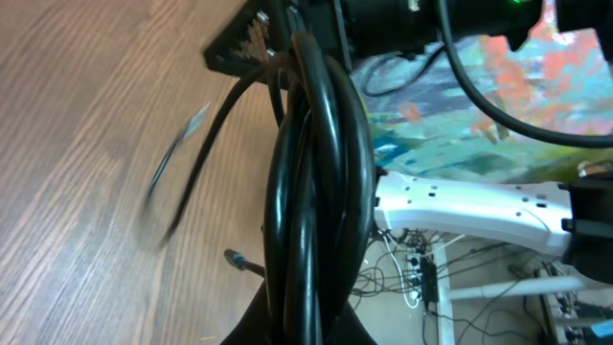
Q: Ranking point 131,130 and point 460,319 by distance from the camera, which comes out farther?
A) point 460,319 B) point 131,130
A: A
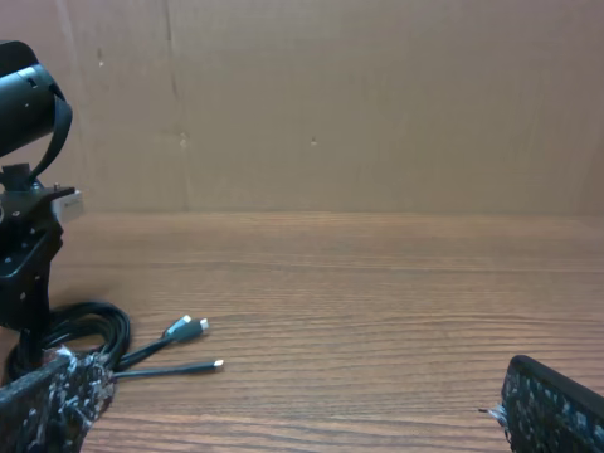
Q: Ranking point 402,222 and point 20,190 by distance from the camera, which comes out farther?
A) point 20,190 B) point 402,222
A: B
